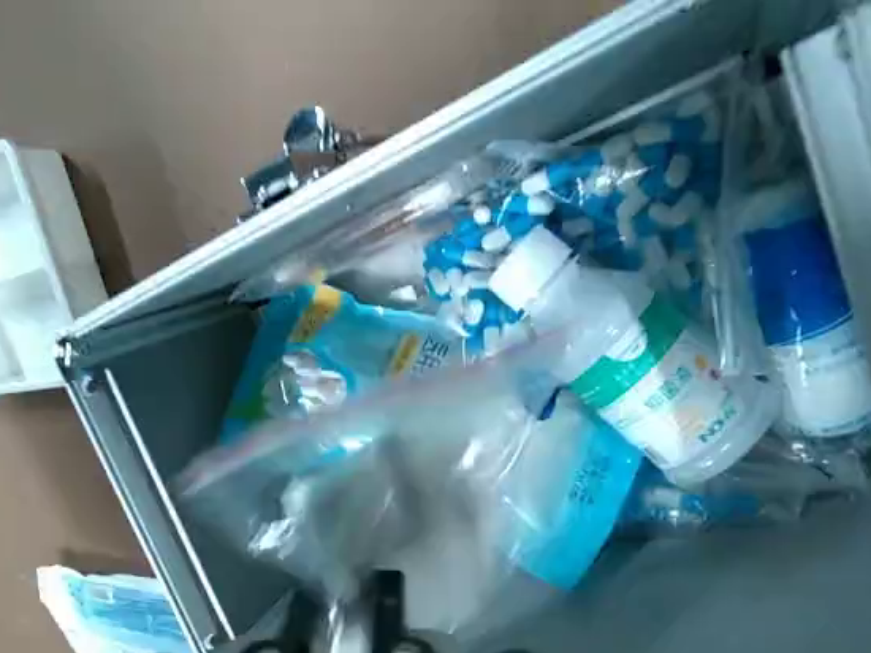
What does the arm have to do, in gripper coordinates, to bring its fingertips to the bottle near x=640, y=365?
8.9 cm right, then 5.5 cm up, then 4.7 cm forward.
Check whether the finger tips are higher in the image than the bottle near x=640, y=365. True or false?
False.
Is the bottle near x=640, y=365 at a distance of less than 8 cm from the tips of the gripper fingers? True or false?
False.
